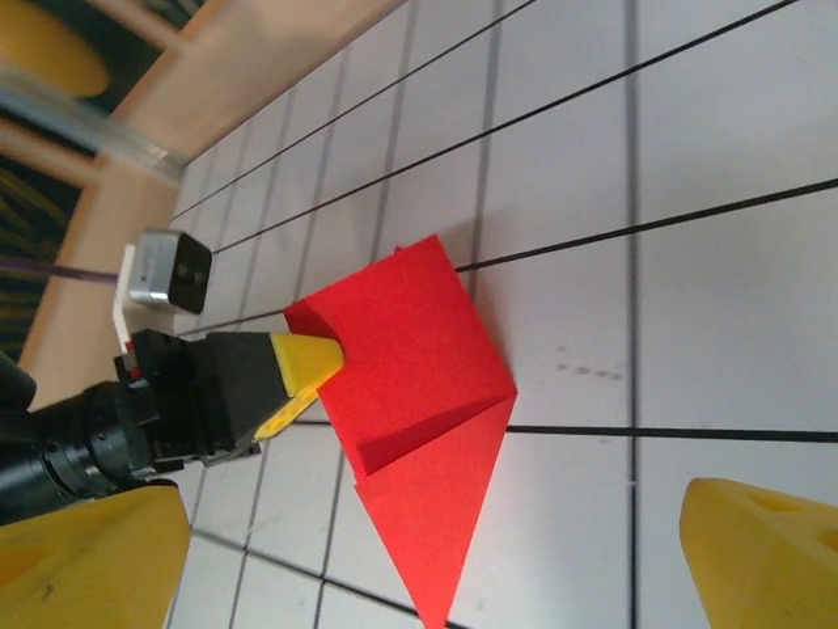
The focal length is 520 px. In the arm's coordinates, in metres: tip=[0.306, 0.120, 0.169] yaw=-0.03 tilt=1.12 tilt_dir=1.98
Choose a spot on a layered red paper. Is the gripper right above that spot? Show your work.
Layered red paper: pixel (420, 399)
Where the gripper would land: (700, 550)
Error right in the image: about -0.108 m
Error up in the image: about 0.078 m
Image right, in the arm's axes = (cos(yaw), sin(yaw)) = (cos(-0.03), sin(-0.03)) = (1.000, -0.030)
Image up, in the arm's axes = (-sin(yaw), cos(yaw)) = (0.030, 1.000)
Move = error right * image right + error up * image up = -0.108 * (1.000, -0.030) + 0.078 * (0.030, 1.000) = (-0.106, 0.081) m
New position = tip + move = (0.306, 0.120) + (-0.106, 0.081) = (0.200, 0.201) m
Distance to move = sqrt((-0.106)^2 + 0.081^2) = 0.133 m
Lined up (within 0.02 m)? 0.133 >= 0.02, so no
